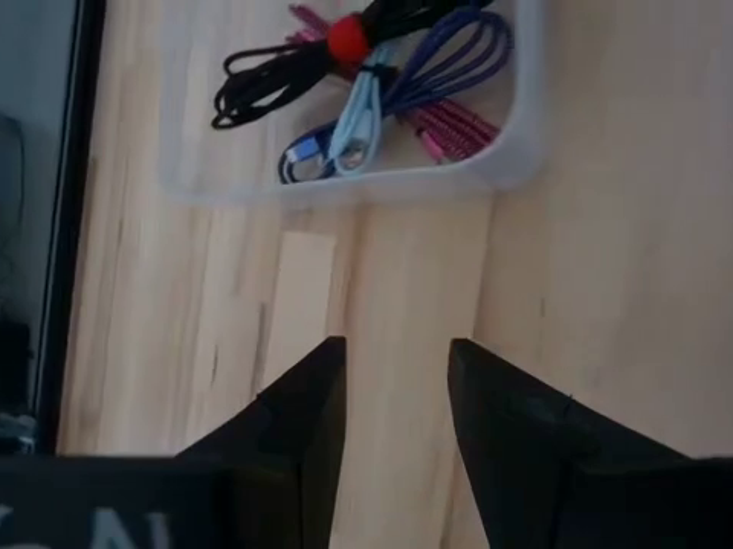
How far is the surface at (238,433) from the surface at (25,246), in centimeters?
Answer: About 51.0 cm, straight-line.
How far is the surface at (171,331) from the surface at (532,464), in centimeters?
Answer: About 34.4 cm, straight-line.
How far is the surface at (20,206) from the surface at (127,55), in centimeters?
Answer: About 18.9 cm, straight-line.
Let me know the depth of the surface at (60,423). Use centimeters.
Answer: Its depth is about 43.8 cm.
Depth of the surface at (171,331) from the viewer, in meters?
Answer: Depth: 0.367 m.
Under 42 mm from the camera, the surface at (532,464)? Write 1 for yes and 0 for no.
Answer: 0
